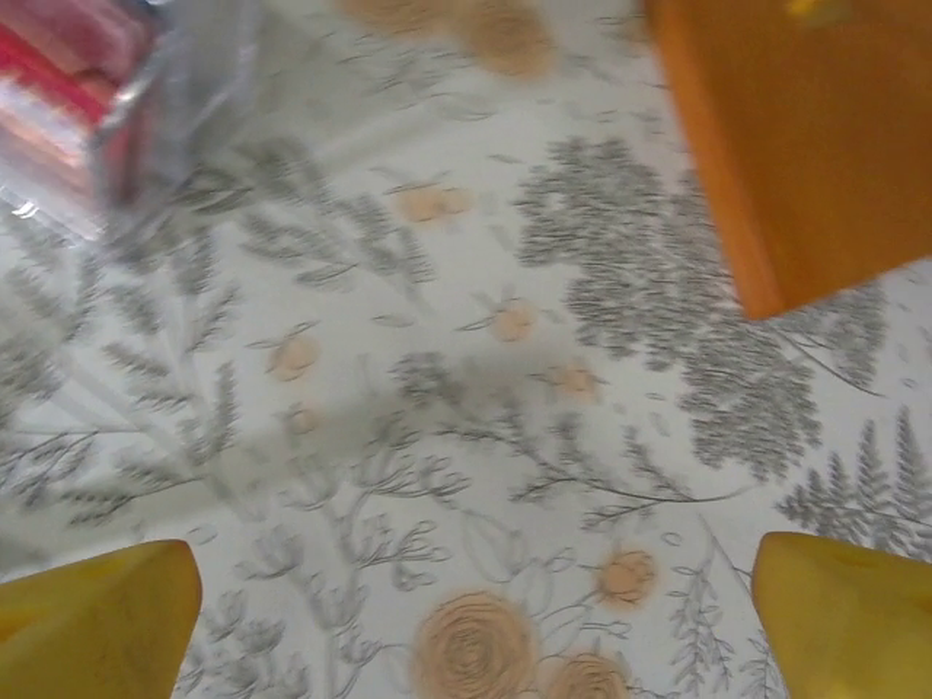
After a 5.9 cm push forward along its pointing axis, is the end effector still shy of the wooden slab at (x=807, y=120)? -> Yes
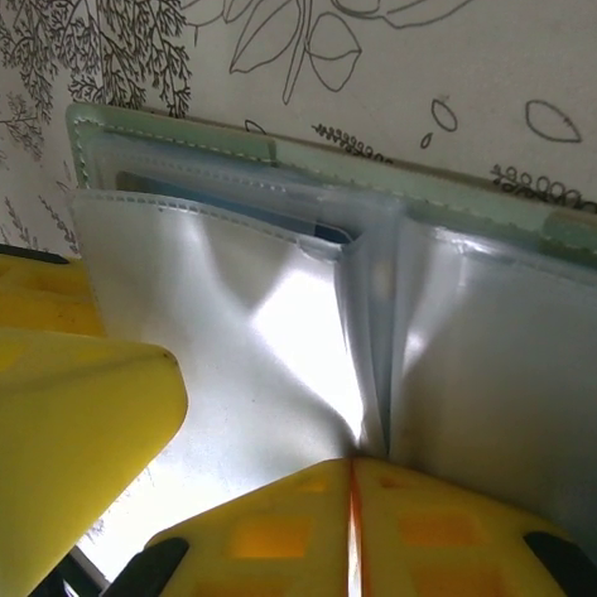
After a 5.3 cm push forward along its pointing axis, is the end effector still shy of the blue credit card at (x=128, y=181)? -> No
